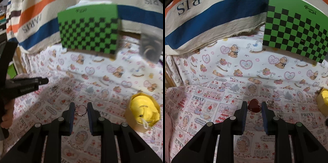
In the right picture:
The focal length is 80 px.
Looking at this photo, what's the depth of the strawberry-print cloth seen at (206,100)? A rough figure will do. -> 20 cm
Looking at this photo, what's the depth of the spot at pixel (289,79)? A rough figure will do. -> 21 cm
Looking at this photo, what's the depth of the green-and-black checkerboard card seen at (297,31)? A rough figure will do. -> 10 cm
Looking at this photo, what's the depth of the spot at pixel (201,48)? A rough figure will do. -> 20 cm
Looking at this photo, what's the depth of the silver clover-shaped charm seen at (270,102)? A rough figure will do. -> 20 cm
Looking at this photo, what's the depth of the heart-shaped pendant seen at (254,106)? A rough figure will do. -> 12 cm
